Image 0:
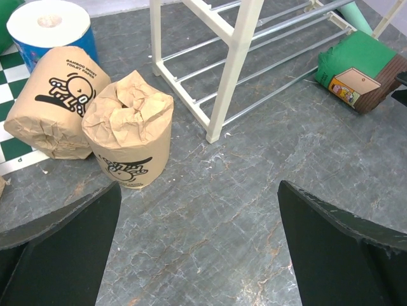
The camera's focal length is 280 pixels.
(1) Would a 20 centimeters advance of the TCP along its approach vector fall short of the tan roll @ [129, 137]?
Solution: No.
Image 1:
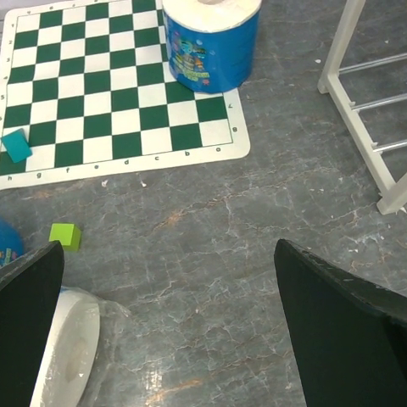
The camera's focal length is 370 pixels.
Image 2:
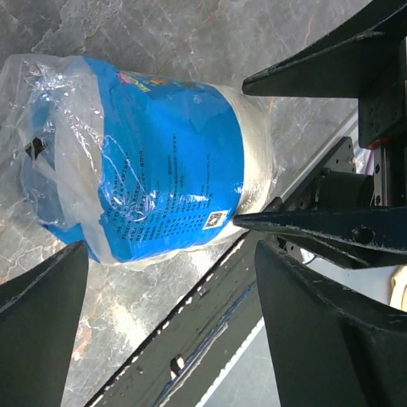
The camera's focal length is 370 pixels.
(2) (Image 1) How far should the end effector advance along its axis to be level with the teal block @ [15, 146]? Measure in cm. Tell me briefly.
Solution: Around 26.8 centimeters to go.
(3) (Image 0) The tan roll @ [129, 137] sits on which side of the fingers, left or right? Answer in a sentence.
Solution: Pretty sure it's left.
